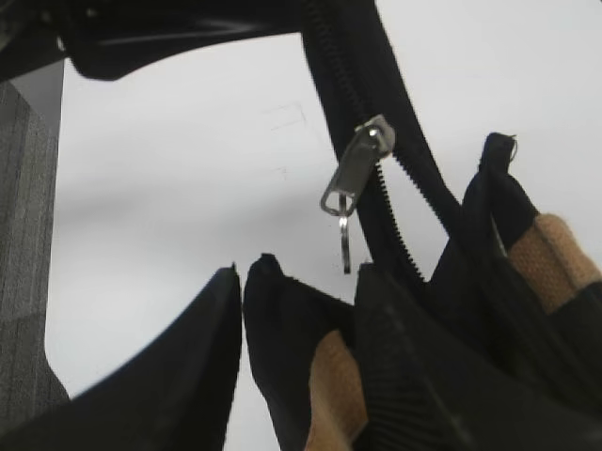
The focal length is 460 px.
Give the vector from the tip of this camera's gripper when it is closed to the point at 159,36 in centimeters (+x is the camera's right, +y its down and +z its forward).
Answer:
(-3.7, -7.1, 0.2)

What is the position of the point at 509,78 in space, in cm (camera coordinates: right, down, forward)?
(18.4, -11.6, 41.4)

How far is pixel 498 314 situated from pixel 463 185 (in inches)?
9.48

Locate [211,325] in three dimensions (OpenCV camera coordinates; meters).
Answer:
(-0.018, 0.022, 0.088)

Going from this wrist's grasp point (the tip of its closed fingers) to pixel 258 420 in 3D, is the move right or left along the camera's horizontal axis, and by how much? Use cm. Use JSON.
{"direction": "left", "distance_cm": 2.8}

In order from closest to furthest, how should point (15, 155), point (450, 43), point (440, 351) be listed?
1. point (440, 351)
2. point (450, 43)
3. point (15, 155)

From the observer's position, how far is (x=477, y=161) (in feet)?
1.221

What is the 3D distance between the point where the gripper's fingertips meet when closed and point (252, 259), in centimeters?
24.3

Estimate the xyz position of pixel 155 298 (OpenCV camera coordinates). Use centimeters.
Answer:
(-11.4, 7.0, 36.0)

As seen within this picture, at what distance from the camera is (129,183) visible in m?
0.431

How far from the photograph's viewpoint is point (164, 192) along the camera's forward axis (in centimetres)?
41.7

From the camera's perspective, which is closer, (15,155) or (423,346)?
(423,346)

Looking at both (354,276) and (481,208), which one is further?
(354,276)

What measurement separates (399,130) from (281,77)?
1.225 feet

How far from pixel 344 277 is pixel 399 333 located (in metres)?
0.254

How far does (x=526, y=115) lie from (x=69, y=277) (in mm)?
403

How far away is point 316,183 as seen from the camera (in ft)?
1.278

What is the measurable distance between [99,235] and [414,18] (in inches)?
14.80

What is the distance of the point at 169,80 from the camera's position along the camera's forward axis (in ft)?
1.652

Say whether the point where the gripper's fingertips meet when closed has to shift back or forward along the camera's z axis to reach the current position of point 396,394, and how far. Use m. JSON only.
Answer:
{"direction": "back", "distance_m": 0.039}

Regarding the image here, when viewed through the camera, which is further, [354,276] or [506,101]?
[506,101]

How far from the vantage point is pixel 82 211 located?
422mm

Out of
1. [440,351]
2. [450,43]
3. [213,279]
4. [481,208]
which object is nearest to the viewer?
[440,351]

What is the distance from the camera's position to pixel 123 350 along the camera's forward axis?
341mm

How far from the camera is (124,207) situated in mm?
416

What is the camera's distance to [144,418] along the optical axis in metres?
0.061

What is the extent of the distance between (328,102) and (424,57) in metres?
0.369
